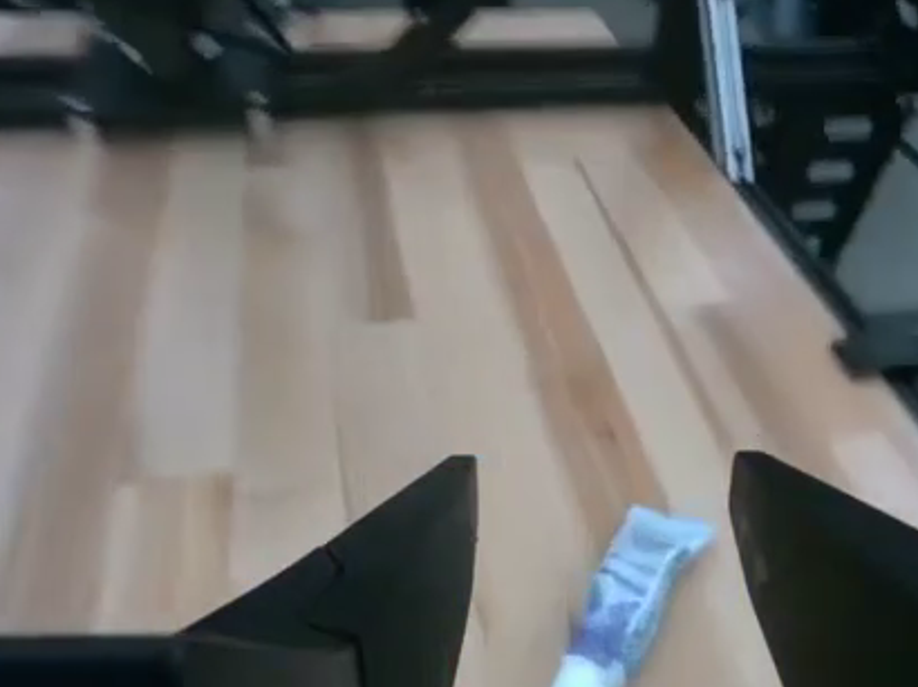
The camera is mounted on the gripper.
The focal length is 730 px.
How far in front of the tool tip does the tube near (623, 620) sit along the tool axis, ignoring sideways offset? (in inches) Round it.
The approach depth from the fingertips to the tube near (623, 620) is about 4 inches.

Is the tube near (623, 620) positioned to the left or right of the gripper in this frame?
To center on the tube near (623, 620), the arm must translate right.

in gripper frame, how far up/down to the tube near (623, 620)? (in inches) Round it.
The gripper's vertical error to the tube near (623, 620), expressed in its own frame, is 5 inches down.

